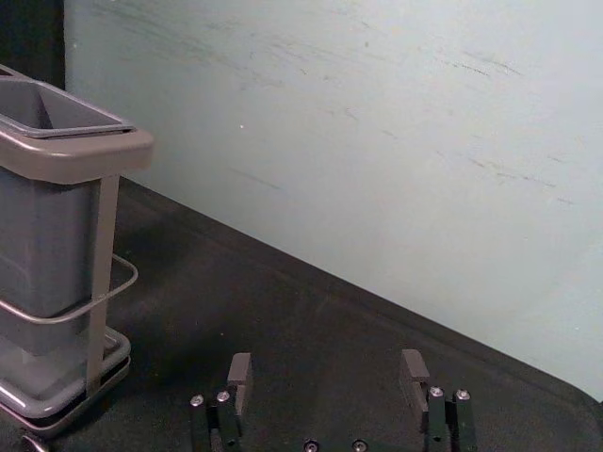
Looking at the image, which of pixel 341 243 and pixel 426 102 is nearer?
pixel 426 102

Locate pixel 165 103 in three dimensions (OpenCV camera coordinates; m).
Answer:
(-0.280, -0.256, 0.764)

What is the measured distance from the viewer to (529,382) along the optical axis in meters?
0.37

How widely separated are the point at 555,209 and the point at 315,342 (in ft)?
1.68

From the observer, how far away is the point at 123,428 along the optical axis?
0.719ft

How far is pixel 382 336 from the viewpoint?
36.2cm

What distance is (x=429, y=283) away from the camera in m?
0.72

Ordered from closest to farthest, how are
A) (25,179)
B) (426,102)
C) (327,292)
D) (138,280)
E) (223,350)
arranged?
1. (25,179)
2. (223,350)
3. (138,280)
4. (327,292)
5. (426,102)

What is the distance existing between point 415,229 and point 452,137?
178 mm

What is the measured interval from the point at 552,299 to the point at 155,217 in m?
0.68

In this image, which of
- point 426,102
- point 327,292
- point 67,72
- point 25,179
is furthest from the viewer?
point 67,72

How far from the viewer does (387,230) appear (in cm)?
71.3

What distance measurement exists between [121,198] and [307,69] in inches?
15.73

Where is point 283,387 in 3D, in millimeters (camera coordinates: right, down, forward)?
(-14, 123, 282)

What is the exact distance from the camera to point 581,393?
1.231 ft

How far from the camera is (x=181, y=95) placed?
74.7cm

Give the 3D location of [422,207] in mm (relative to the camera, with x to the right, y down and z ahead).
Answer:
(222, -35, 677)

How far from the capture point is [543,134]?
1.892 feet

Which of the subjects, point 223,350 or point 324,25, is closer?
point 223,350

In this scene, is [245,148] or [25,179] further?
[245,148]

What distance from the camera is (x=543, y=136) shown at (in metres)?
0.58

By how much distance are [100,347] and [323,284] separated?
0.777ft

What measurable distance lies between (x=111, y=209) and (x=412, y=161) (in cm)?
57.0
